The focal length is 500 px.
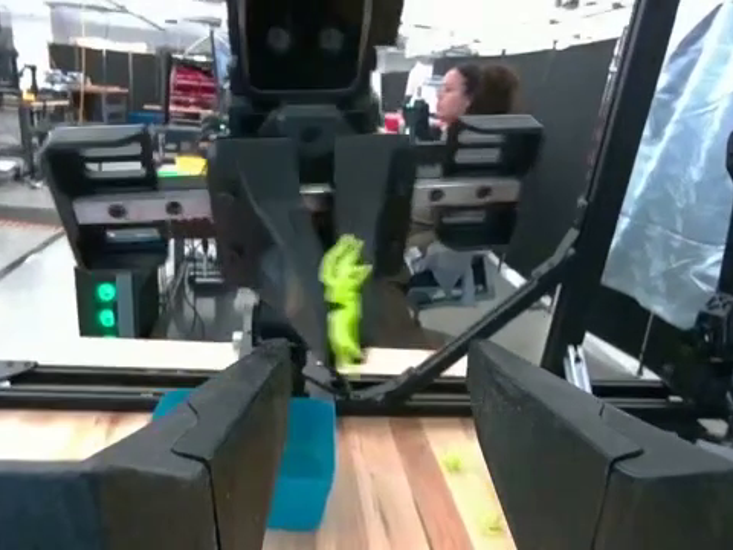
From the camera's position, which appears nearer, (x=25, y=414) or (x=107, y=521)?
(x=107, y=521)

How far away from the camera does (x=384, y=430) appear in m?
0.62

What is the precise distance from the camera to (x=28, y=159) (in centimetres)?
504.4

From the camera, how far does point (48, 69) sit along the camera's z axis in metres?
4.74

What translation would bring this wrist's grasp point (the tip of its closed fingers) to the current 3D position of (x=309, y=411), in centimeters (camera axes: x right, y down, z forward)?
(-6.7, 12.9, 42.6)

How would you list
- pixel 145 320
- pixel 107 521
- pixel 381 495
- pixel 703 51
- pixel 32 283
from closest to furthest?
pixel 107 521
pixel 381 495
pixel 145 320
pixel 703 51
pixel 32 283

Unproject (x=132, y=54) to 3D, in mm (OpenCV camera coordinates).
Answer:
(-2337, -2201, 4792)

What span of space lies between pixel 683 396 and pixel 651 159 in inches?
83.41

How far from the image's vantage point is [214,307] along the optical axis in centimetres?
262.5

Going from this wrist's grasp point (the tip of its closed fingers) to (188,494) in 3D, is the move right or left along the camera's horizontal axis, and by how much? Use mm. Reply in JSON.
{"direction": "left", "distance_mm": 22}

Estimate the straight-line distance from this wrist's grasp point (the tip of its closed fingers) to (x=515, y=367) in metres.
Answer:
0.03

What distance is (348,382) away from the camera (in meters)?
0.67

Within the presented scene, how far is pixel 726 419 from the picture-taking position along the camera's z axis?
73.0 centimetres

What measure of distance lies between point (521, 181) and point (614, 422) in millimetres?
151

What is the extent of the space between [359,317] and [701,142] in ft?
8.57

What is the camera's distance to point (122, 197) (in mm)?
176

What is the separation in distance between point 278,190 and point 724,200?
8.045 ft

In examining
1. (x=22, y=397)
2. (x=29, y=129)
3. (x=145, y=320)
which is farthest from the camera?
(x=29, y=129)

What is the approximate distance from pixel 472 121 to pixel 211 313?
8.307 ft

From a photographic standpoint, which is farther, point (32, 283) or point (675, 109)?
point (32, 283)

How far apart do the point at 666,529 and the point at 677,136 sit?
9.088 feet

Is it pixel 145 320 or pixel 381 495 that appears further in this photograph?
pixel 145 320

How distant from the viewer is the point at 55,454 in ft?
1.65

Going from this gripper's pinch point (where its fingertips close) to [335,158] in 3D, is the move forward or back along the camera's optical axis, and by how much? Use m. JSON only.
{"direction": "forward", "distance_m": 0.058}

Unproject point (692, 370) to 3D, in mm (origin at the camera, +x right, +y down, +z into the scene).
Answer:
(466, 137, 728)

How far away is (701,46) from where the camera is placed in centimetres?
226.4

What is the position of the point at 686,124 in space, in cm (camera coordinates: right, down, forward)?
(144.5, -68.1, 230.8)
